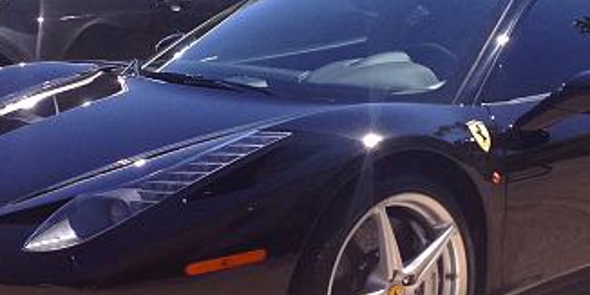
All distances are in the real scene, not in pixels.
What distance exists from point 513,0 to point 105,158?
1.51 metres

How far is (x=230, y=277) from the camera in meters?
3.00

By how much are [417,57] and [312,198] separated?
0.93m

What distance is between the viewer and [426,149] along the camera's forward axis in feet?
11.3

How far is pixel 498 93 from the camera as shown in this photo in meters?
3.81

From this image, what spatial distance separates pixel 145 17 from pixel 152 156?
320 centimetres

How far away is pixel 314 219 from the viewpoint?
123 inches

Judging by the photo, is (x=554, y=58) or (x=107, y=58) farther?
(x=107, y=58)

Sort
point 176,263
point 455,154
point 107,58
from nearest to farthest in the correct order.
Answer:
point 176,263 → point 455,154 → point 107,58

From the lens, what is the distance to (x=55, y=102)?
3835 millimetres

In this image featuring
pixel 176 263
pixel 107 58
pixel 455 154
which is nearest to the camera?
pixel 176 263

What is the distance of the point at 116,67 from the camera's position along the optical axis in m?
4.40

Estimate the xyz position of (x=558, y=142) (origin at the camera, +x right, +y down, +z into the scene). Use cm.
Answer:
(76, -2, 380)

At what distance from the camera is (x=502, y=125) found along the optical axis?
370cm

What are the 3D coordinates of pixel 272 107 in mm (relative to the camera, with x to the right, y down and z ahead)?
(-60, -107, 3545)

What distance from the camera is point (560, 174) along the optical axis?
380 centimetres

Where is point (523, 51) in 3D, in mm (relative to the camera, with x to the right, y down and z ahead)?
(691, -290, 3974)

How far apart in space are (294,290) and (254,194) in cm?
25

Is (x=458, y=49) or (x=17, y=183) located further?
(x=458, y=49)

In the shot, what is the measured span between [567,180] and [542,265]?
0.26 meters

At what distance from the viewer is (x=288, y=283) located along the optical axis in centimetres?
310

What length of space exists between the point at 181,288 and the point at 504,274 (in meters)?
1.12

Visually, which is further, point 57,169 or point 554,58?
point 554,58
